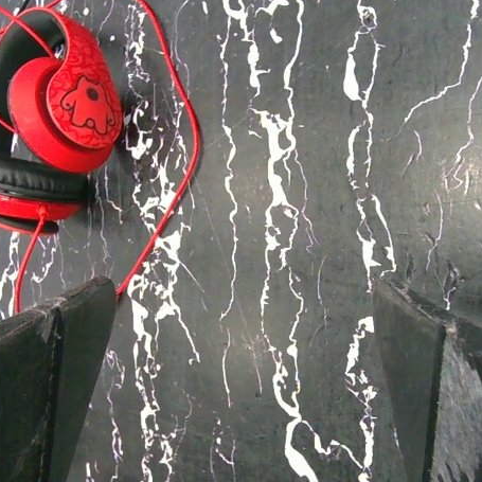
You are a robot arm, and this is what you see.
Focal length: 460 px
From the camera's view, which way, left or right, would the gripper need to slide to meet the red headphones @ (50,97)? left
For the red headphones to come late in a sideways sweep across the picture, which side should the sweep start on, right or left? right
